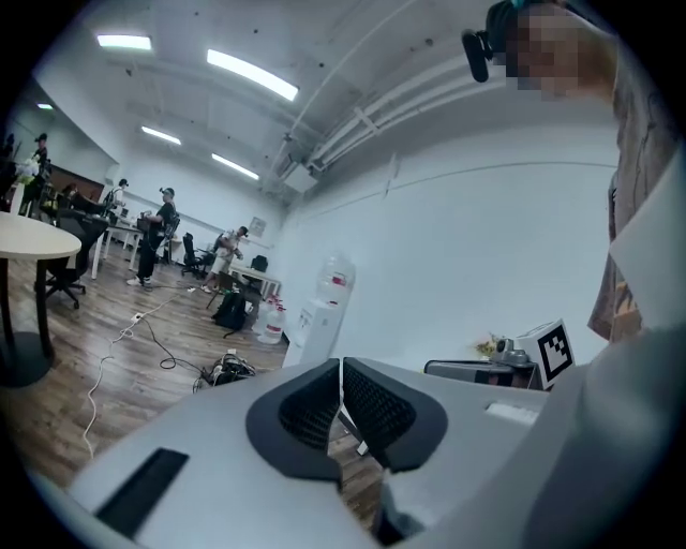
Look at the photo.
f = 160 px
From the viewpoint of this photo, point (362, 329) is 1.27 m away.
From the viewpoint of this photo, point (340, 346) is 1.39 m away.
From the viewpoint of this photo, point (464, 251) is 0.84 m away.
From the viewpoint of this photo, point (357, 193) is 1.98 m away.
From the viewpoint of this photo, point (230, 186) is 3.70 m away.
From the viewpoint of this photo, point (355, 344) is 1.28 m away.
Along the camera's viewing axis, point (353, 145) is 1.74 m out.
